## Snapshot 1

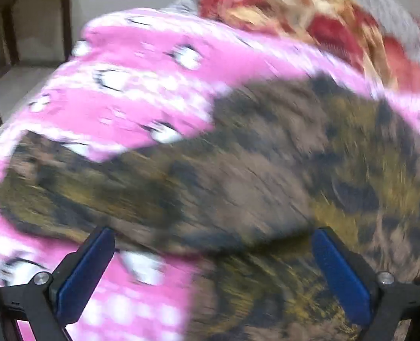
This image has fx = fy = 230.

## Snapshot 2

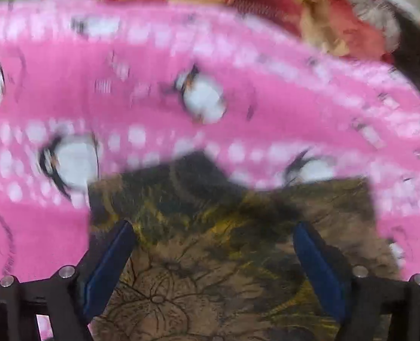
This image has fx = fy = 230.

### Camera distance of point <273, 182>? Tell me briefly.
About 17.5 centimeters from the camera.

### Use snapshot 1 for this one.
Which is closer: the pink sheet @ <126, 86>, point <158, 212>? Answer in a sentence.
That's point <158, 212>.

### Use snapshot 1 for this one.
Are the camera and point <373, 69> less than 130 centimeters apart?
yes

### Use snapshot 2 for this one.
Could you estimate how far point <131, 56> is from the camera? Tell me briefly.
16.0 centimeters or so.

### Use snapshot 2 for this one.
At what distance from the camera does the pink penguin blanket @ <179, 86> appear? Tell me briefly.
Around 17.1 centimeters.

